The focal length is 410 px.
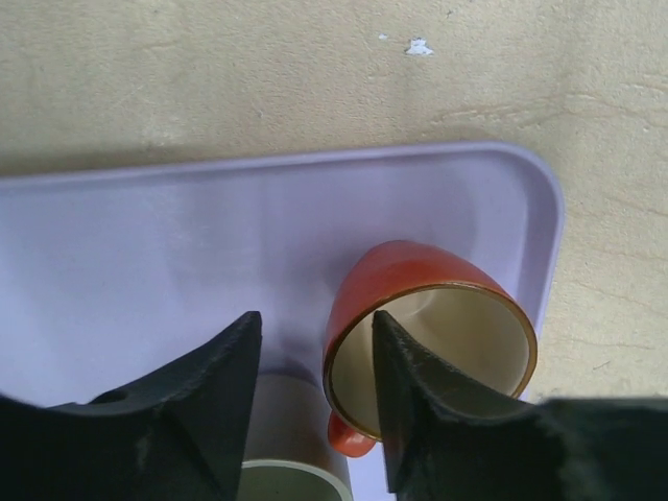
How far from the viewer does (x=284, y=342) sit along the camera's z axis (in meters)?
0.182

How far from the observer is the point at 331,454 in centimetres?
15.0

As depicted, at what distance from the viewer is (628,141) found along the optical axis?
0.154 m

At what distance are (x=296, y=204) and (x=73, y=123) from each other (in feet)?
0.263

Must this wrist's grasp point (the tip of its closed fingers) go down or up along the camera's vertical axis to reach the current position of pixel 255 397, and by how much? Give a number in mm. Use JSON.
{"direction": "down", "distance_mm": 34}

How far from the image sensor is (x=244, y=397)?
0.118 meters

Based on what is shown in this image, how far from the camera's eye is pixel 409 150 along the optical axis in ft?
0.468

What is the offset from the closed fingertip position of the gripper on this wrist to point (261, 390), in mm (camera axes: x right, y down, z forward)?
(-25, 33, 22)

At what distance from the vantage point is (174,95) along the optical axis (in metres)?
0.135

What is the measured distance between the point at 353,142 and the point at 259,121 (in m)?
0.034

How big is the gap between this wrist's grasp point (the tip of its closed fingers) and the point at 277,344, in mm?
42

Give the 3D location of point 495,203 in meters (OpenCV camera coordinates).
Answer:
(0.061, -0.020, 0.158)

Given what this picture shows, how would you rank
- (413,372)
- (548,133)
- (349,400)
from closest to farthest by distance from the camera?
(413,372) → (349,400) → (548,133)

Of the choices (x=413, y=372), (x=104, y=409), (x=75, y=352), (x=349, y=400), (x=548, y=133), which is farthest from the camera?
(x=75, y=352)

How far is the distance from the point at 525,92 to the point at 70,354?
212 millimetres

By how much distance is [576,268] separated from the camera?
17.9cm

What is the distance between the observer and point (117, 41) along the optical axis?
0.126 m

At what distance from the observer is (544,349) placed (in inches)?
7.86

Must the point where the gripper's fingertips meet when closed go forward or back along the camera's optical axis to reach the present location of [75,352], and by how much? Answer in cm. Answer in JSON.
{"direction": "forward", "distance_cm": 2.7}

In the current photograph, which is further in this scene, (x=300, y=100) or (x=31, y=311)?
(x=31, y=311)

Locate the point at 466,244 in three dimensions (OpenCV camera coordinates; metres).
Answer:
(0.052, -0.004, 0.166)

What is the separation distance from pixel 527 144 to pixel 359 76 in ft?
0.225

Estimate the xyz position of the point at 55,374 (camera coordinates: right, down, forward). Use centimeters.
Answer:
(-12.7, 5.4, 18.0)

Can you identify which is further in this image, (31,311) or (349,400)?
(31,311)

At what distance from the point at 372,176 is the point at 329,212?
0.021 m

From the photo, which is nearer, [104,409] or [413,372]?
[104,409]

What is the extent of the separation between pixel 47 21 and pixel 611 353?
0.888ft
